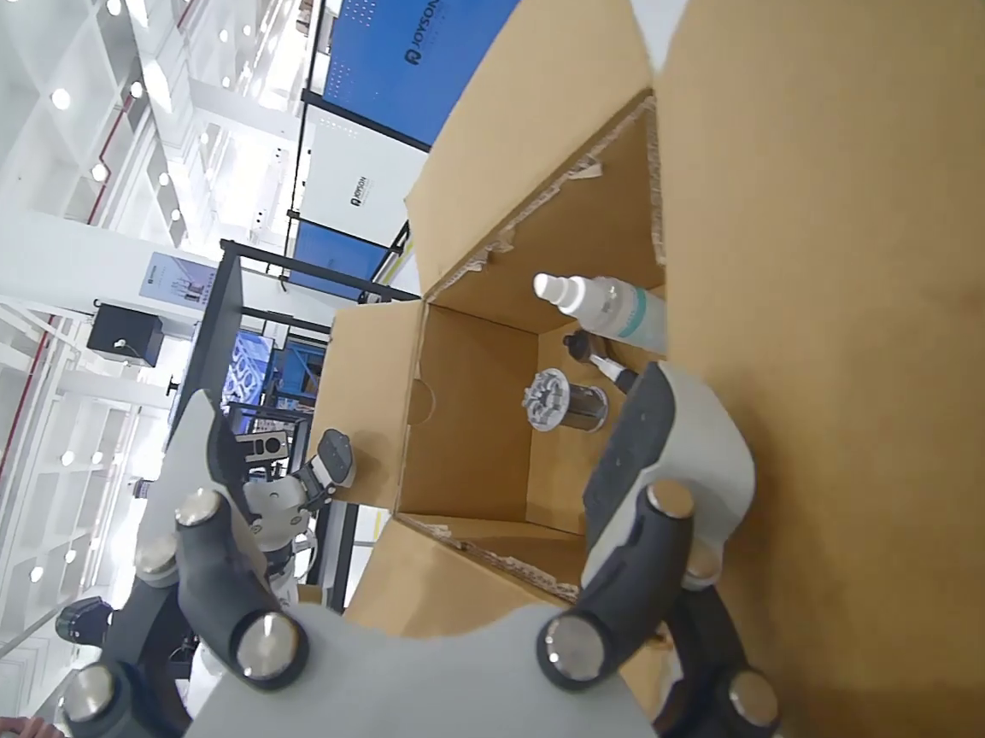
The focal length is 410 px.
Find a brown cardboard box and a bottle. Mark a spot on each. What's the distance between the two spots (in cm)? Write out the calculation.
Brown cardboard box: pixel (824, 120), depth: about 10.7 cm
Bottle: pixel (612, 308), depth: about 26.3 cm
Offset across the image: about 4.1 cm
Depth offset = 26.3 - 10.7 = 15.6 cm
Total distance = sqrt(offset across the image^2 + depth offset^2) = sqrt(4.1^2 + 15.6^2) = 16.1 cm
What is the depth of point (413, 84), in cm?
218.7
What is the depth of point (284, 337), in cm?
324.4
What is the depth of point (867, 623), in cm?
8.0
